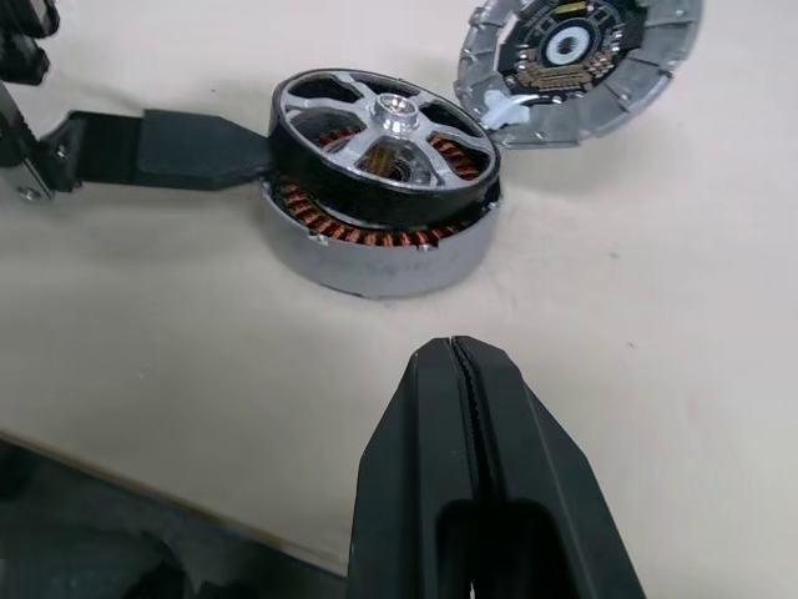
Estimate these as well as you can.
I need the 3D location of the lid in the camera's coordinate frame (x right, y down, z forward). What is it in cm? 6.1, -8.6, 18.5
Estimate the offset from the camera to the central hub in cm, expressed along x right, y down, z forward. 0.0, -7.0, 18.1
